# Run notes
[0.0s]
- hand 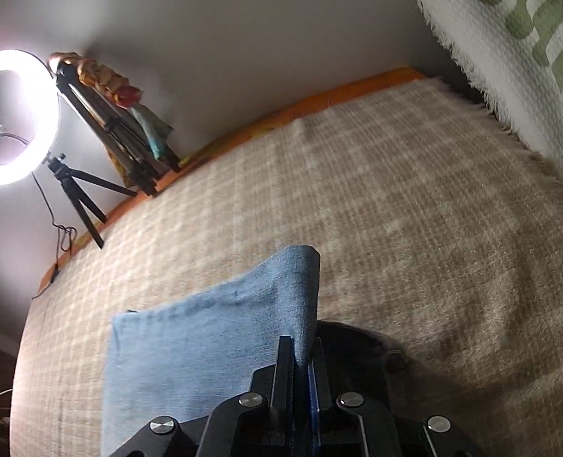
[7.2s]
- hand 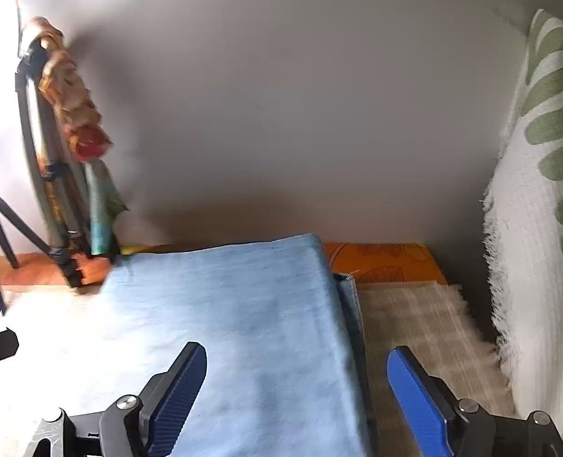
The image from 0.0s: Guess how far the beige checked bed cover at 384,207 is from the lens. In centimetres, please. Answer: About 24.0 centimeters.
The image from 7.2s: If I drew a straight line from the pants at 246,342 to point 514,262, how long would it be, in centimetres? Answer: About 30.0 centimeters.
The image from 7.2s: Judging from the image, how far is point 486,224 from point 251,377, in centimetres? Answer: About 32.3 centimeters.
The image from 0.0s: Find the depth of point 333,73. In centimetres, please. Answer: About 43.0 centimeters.
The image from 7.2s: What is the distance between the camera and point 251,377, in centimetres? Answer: About 19.3 centimeters.
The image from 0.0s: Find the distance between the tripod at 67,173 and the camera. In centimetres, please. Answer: About 43.3 centimeters.
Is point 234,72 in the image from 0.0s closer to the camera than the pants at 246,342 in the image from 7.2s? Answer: No.
